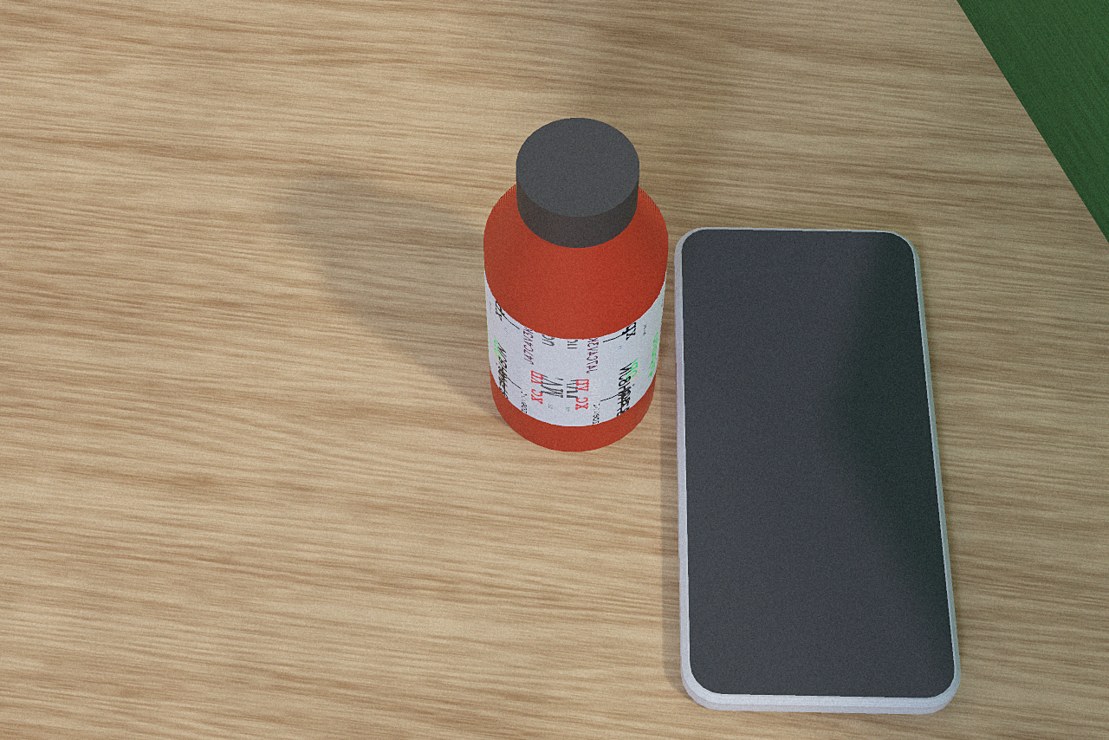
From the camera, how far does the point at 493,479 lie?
0.512 meters

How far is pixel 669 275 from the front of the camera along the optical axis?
0.548 m

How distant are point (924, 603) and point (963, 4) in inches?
8.63

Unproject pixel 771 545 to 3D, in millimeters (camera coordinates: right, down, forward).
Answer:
(59, 47, 493)

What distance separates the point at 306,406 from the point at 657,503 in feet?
0.342

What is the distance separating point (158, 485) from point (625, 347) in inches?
5.48

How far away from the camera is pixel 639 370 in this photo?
49.3cm

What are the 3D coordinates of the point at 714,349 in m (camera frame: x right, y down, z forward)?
(0.046, -0.006, 0.525)

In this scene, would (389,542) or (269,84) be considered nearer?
(389,542)

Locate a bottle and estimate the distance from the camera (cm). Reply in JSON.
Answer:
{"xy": [574, 288], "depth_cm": 45.2}

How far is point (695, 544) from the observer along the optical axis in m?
0.493

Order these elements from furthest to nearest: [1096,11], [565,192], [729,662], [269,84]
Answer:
[269,84] → [1096,11] → [729,662] → [565,192]

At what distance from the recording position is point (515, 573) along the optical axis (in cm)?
49.8

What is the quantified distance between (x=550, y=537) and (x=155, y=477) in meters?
0.112

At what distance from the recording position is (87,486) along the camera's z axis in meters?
0.511

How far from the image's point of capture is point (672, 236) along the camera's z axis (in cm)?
55.5

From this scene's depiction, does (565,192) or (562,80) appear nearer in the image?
(565,192)

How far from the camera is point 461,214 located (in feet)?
1.835
